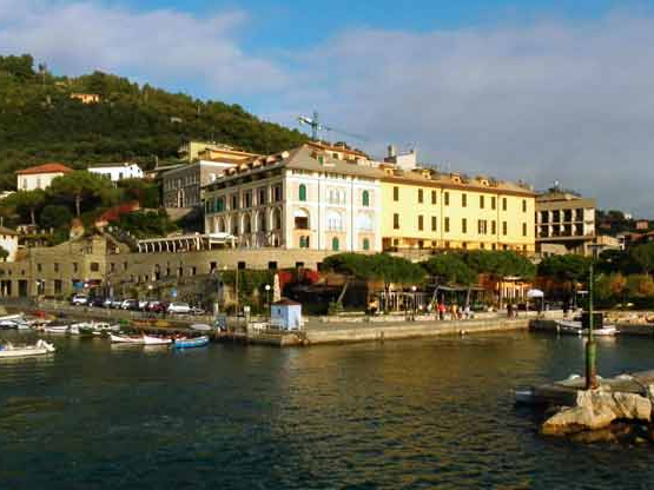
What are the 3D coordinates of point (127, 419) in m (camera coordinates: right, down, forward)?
(-6.80, 5.98, 26.30)

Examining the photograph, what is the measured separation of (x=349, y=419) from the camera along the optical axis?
1035 inches

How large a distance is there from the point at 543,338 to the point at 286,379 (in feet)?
90.7

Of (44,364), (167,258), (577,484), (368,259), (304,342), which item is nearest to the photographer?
(577,484)

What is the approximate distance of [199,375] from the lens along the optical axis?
36178 mm

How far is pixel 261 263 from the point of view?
65588 mm

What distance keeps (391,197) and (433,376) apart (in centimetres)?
4436

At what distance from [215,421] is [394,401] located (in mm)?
7260

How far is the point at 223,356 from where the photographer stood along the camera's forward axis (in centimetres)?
4340

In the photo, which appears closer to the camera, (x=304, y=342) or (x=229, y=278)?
(x=304, y=342)

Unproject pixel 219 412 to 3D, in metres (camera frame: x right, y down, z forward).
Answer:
(-3.82, 5.98, 27.46)

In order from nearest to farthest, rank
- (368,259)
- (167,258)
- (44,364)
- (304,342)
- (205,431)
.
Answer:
(205,431), (44,364), (304,342), (368,259), (167,258)

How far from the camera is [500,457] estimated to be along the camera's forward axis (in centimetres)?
2174

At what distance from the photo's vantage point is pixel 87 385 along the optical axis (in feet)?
109

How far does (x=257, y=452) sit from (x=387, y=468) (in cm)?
392

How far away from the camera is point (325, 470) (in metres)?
20.5

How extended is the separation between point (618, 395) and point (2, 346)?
34.1 meters

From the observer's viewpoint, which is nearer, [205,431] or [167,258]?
[205,431]

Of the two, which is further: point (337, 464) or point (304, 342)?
point (304, 342)

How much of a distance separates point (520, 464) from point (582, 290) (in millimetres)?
57663

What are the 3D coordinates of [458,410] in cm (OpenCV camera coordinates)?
(478, 600, 2799)

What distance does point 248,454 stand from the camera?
2213 centimetres

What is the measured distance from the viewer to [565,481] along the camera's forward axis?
1960 centimetres
